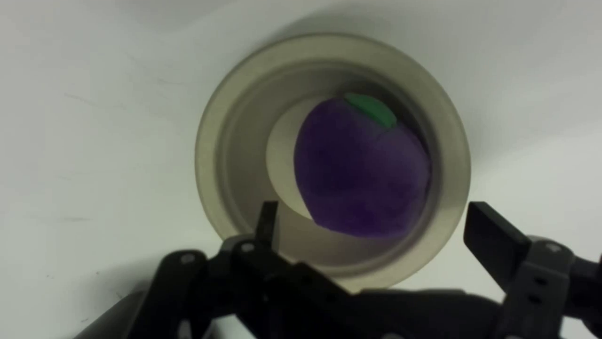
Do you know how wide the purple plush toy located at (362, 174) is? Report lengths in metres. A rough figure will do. Roughly 0.07 m.
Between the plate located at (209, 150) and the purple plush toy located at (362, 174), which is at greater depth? The plate.
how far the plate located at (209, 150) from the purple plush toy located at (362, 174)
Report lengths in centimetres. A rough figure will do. Roughly 10 cm.
